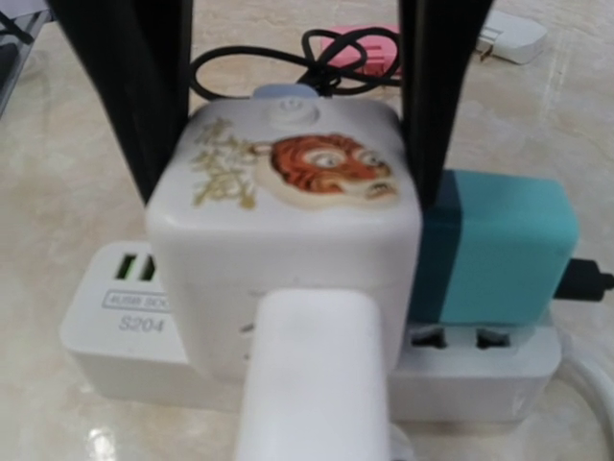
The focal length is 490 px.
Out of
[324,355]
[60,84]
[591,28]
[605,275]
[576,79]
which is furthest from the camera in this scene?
[591,28]

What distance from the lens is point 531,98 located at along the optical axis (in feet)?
0.967

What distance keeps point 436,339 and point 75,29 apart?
0.124m

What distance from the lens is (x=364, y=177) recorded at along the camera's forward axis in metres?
0.099

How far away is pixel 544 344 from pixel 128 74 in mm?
133

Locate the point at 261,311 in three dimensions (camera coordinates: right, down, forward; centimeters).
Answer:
(-0.8, 1.6, 9.8)

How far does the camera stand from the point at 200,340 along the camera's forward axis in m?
0.112

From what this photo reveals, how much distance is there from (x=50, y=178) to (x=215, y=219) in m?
0.213

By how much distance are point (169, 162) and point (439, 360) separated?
9.0 centimetres

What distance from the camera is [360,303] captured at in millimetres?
96

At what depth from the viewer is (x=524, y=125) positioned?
272 mm

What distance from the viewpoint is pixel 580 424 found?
0.145 m

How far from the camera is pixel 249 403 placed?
8.2cm

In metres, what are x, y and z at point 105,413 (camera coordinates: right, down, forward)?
(-0.069, 0.064, 0.159)

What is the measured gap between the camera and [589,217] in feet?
0.703

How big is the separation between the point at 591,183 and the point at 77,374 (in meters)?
0.255

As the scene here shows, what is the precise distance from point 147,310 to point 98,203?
0.368 ft

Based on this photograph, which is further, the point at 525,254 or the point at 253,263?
the point at 525,254

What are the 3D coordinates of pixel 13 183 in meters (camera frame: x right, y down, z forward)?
(-0.167, -0.027, 0.259)

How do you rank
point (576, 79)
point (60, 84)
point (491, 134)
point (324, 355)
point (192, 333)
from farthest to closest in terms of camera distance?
1. point (60, 84)
2. point (576, 79)
3. point (491, 134)
4. point (192, 333)
5. point (324, 355)

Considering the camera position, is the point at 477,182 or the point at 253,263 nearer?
the point at 253,263

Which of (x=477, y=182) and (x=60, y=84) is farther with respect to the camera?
(x=60, y=84)

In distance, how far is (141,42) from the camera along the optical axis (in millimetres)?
97
